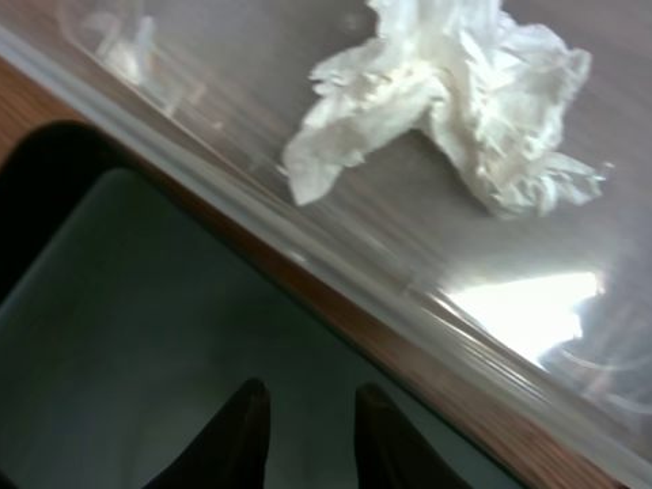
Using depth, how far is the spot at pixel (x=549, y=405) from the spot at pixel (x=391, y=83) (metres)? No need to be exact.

Around 0.14 metres.

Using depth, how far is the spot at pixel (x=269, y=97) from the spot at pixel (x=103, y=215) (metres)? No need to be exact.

Around 0.09 metres.

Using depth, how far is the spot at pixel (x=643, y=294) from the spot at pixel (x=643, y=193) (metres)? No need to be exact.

Around 0.04 metres.

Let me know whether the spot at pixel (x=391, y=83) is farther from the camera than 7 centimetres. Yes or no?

Yes.

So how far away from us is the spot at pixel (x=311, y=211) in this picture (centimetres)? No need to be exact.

Around 19 centimetres.

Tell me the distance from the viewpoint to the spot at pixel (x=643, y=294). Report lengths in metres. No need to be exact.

Around 0.18 metres.

